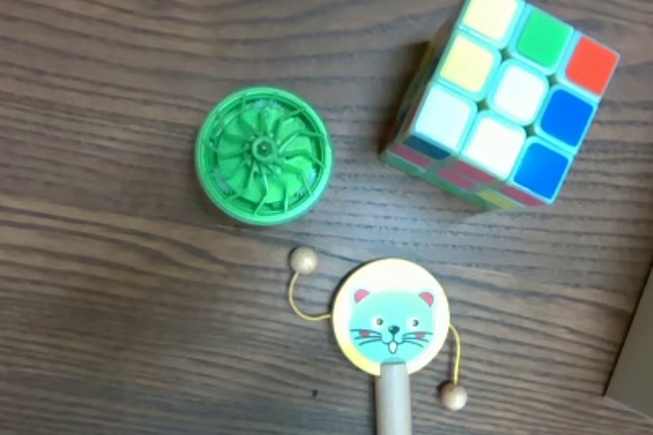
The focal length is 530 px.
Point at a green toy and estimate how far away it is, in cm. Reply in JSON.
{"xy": [263, 140], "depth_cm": 19.6}
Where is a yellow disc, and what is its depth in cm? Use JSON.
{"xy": [390, 312], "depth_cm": 22.3}
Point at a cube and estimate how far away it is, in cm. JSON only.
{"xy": [497, 107], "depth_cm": 17.3}
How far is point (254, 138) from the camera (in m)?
0.196
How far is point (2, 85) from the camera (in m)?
0.205
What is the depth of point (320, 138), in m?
0.200
